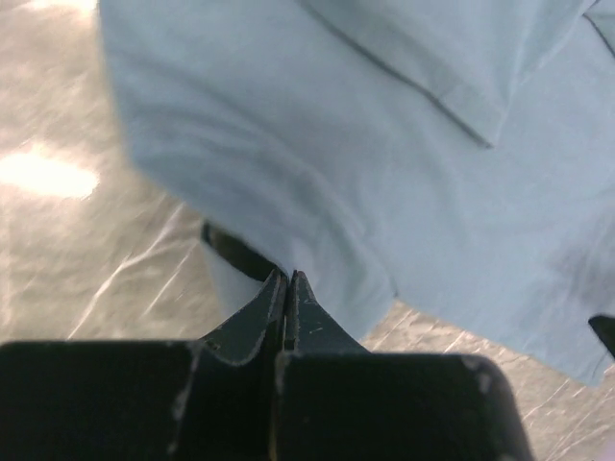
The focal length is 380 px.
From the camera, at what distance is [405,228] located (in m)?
0.281

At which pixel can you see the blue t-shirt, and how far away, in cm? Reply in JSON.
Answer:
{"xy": [384, 144], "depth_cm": 24.9}

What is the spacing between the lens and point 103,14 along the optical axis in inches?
6.68

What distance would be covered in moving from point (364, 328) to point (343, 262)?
2.67 inches

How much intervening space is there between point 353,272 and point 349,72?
13.4cm

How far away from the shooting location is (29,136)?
0.180 metres

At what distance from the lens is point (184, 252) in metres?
0.230

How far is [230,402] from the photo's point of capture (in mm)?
51

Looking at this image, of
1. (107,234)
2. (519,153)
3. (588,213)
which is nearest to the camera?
(107,234)

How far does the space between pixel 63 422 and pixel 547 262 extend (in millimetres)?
415

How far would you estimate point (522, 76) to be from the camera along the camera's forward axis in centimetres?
26.5

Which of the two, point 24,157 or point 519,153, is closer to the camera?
point 24,157

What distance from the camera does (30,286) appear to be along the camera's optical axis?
0.207 meters

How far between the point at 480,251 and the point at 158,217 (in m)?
0.258

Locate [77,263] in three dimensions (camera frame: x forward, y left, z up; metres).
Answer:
(0.211, 0.129, -0.017)

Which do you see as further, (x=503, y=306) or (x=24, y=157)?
(x=503, y=306)

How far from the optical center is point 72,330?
0.739ft

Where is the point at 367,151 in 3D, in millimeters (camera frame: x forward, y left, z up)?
(246, -40, 53)
